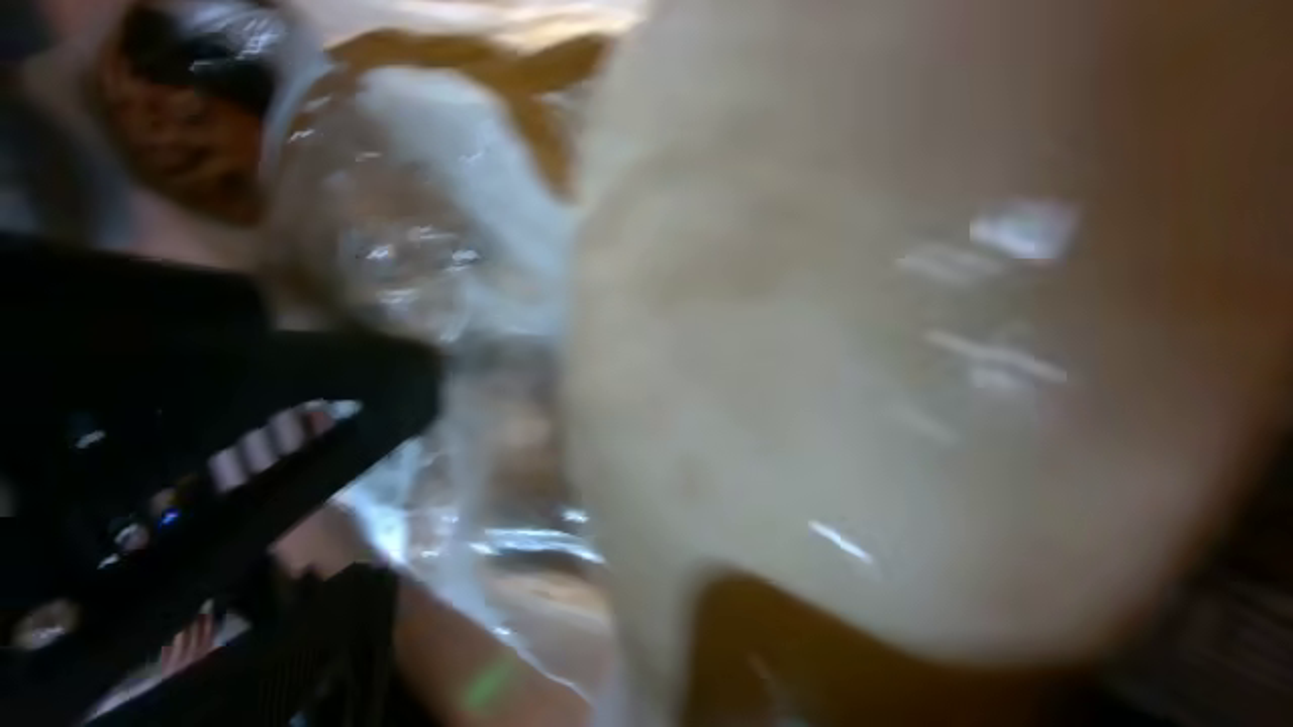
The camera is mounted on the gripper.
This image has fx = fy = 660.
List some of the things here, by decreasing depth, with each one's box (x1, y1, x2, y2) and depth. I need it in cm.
1. clear plastic bag: [269, 2, 622, 695]; 10.8 cm
2. white plastic package: [562, 0, 1293, 727]; 6.9 cm

